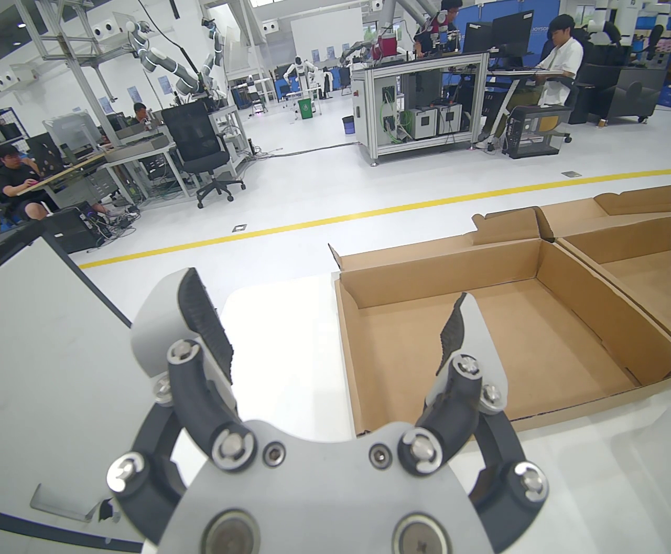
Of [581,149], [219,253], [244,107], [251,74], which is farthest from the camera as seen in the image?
[244,107]

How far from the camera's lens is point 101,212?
114.92 inches

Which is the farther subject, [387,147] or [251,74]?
[251,74]

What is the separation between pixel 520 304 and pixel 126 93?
5.80m

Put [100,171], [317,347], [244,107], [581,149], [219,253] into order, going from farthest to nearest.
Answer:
[244,107], [100,171], [581,149], [219,253], [317,347]

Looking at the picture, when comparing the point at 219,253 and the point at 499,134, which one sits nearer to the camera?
the point at 219,253

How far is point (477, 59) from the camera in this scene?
7.610 feet

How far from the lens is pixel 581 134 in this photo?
2776 mm

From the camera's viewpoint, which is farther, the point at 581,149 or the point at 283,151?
the point at 283,151

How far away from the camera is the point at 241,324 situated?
42.9 centimetres

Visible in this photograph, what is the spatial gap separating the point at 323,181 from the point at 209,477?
2.98m

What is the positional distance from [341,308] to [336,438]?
0.15 metres

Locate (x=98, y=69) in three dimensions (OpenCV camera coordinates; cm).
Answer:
(-342.0, -315.7, 334.3)

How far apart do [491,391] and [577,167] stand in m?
3.27

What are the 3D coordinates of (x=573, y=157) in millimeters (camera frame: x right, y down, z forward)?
(2482, -1238, 2326)

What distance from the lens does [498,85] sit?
2536 millimetres

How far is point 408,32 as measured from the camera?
3.34 meters

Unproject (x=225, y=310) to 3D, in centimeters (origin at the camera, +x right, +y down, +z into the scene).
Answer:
(-19.0, 5.5, 46.6)

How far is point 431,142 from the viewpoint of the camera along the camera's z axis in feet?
9.17

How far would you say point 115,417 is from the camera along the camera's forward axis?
444 millimetres

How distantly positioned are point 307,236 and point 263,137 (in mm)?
3762

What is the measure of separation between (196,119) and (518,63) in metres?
3.46

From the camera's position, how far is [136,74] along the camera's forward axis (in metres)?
3.64
